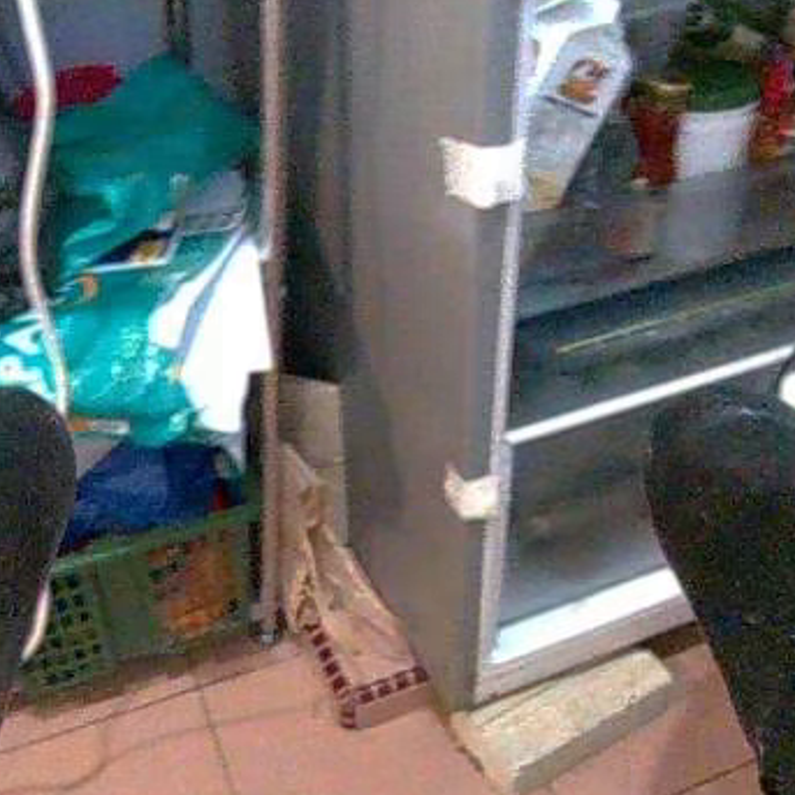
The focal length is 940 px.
What's the depth to the printed carton?
1: 0.236 m
2: 0.683 m
3: 0.401 m
2
What's the depth to the white-lidded jar?
1: 0.767 m
2: 2.739 m
3: 1.449 m
1
What's the depth to the pale block?
1: 0.872 m
2: 1.308 m
1
how long is the pale block
1: 0.214 m
2: 0.303 m
1
